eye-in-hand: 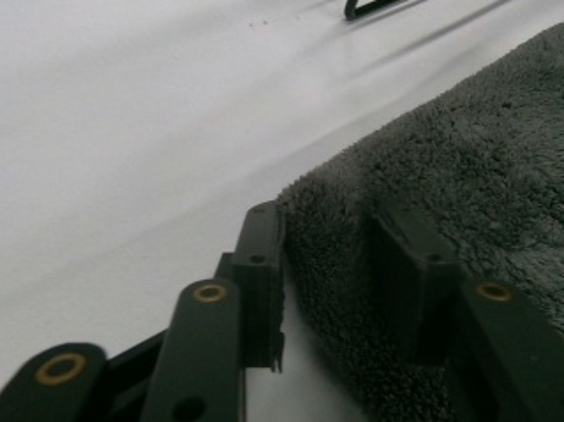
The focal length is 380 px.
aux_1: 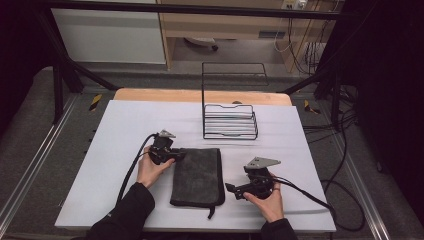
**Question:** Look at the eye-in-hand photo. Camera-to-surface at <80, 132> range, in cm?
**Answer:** 12.4 centimeters

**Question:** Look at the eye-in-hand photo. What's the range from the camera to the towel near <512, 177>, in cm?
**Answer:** 10.3 centimeters

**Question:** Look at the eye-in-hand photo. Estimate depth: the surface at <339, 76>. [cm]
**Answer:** 15.3 centimeters

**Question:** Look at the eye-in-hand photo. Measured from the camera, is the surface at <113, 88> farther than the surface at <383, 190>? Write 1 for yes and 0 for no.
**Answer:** 1

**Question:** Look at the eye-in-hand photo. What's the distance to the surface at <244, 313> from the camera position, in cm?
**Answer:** 6.9 centimeters

